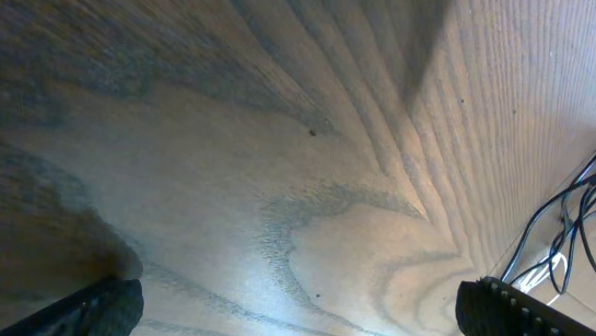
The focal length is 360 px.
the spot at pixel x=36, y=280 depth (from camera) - 3.1 inches
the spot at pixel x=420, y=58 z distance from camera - 4.5 inches
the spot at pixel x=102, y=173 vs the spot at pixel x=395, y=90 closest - the spot at pixel x=102, y=173
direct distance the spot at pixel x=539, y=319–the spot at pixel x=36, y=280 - 4.2 inches
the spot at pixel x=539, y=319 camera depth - 2.7 inches
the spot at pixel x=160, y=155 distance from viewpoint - 3.2 inches
